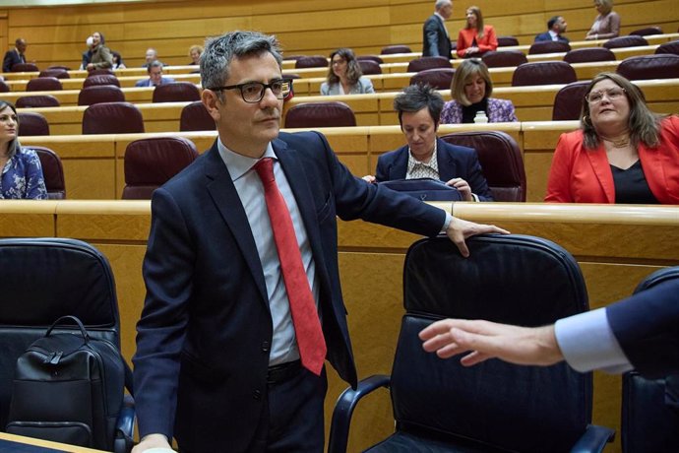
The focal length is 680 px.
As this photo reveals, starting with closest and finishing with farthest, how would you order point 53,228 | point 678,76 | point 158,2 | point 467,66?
1. point 53,228
2. point 467,66
3. point 678,76
4. point 158,2

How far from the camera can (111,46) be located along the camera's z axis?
893 centimetres

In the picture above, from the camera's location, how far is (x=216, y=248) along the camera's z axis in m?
0.97

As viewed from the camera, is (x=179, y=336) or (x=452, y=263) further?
(x=452, y=263)

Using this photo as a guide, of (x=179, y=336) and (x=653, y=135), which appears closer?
(x=179, y=336)

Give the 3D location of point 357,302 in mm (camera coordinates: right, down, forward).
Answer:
(38, 158, 1411)

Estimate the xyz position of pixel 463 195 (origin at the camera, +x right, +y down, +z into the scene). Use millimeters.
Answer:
(320, -80, 1751)

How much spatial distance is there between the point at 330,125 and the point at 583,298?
7.08 ft

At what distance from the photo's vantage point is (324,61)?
20.6 feet

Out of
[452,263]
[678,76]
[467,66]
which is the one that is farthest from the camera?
[678,76]

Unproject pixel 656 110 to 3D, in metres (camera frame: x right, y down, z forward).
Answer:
(1.38, -0.50, 2.95)

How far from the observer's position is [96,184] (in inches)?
117

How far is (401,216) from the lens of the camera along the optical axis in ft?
3.71

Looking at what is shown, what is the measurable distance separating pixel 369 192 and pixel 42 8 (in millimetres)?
9400

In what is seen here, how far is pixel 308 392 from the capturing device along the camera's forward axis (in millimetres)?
1045

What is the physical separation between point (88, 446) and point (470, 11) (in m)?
4.92

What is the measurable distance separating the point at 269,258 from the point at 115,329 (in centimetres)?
42

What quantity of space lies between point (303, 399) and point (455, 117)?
6.53ft

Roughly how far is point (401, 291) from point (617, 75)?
1.02 meters

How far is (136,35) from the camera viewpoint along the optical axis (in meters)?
8.84

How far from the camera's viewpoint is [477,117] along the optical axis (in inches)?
107

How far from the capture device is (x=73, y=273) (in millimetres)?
1262

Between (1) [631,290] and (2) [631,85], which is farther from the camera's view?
(2) [631,85]
